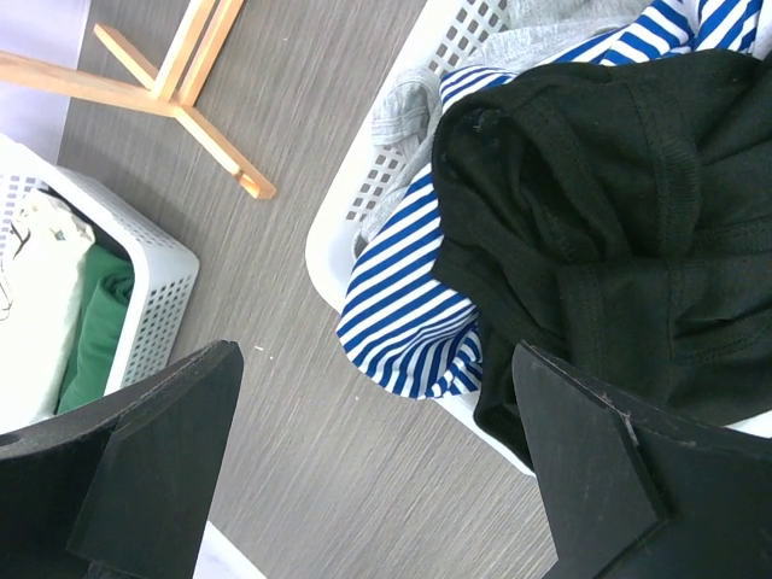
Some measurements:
Which way is the blue-striped cloth at pixel (408, 328) from the fingertips, left or right, and how far, in millimeters?
Answer: right: 16 millimeters
Which way is the smaller basket at pixel (164, 264) from the fingertips, left or right, and how far?
a: right: 200 millimeters b: left: 200 millimeters
Answer: b
Which way is the black garment at pixel (604, 192) from the fingertips, left or right, and how far?
a: left: 93 millimeters b: right: 93 millimeters
Answer: b
How far does the hand have to reach forward to get level with the black garment at pixel (604, 192)?
a: 72 millimeters b: 16 millimeters c: 34 millimeters
Answer: a
